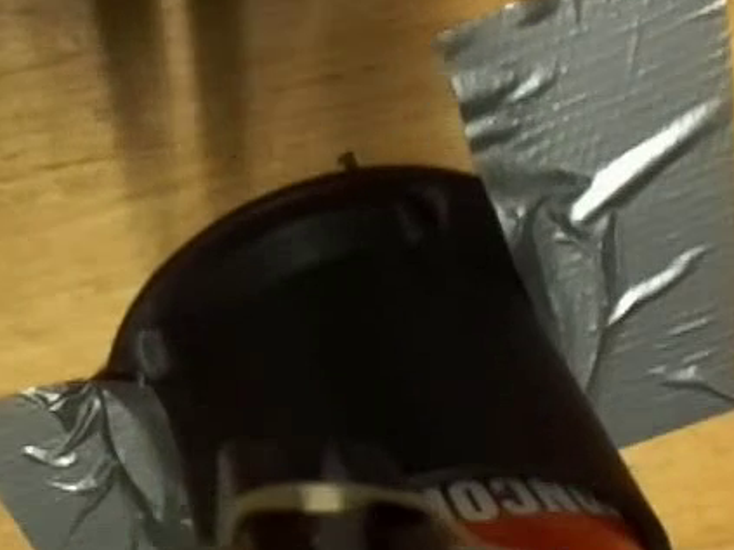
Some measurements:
Input: Depth estimate for the bottle near (349, 339), please. Reply in plain English.
Output: The scene depth at the bottle near (349, 339) is 23.0 centimeters.
Input: Say whether the surface at (693, 216) sits closer to the lens than the surface at (478, 347) does. Yes or no?
Output: No.
Input: Depth reading at the surface at (37, 228)? Reply in plain English.
Output: The surface at (37, 228) has a depth from the camera of 23.8 centimeters.
Input: Tell me: the surface at (92, 9) or the surface at (613, 339), which is nearer the camera? Reply in plain English.
Output: Looking at the surface at (92, 9) and the surface at (613, 339), what sits nearer the lens is the surface at (92, 9).
Input: How far is the surface at (37, 94) from me, looking through this camera? Reply in plain English.
Output: The surface at (37, 94) is at a depth of 22.0 centimeters.
Input: Estimate the camera's range to the surface at (96, 266). Reply in plain English.
Output: The camera's distance to the surface at (96, 266) comes out to 24.6 centimeters.
Input: How far is the bottle near (349, 339) to the surface at (37, 94)? Reply in plain English.
Output: Taking depth into account, the bottle near (349, 339) and the surface at (37, 94) are 7.0 centimeters apart.
